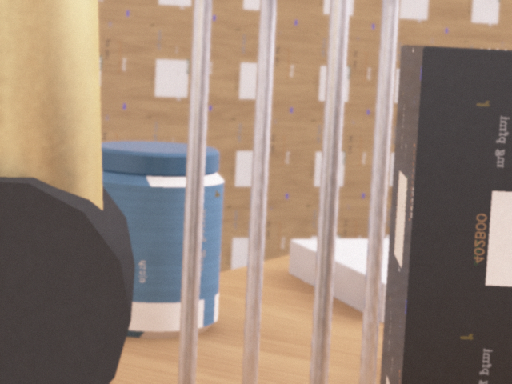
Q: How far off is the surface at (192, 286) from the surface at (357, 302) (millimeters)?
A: 320 millimetres
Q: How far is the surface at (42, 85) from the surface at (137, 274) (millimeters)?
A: 386 millimetres
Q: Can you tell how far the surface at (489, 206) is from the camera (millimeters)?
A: 363 millimetres
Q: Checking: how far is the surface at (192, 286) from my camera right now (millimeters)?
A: 587 millimetres
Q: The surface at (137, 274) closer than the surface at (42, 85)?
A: no
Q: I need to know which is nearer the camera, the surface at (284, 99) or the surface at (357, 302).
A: the surface at (357, 302)
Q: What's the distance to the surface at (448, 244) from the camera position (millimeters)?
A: 365 millimetres
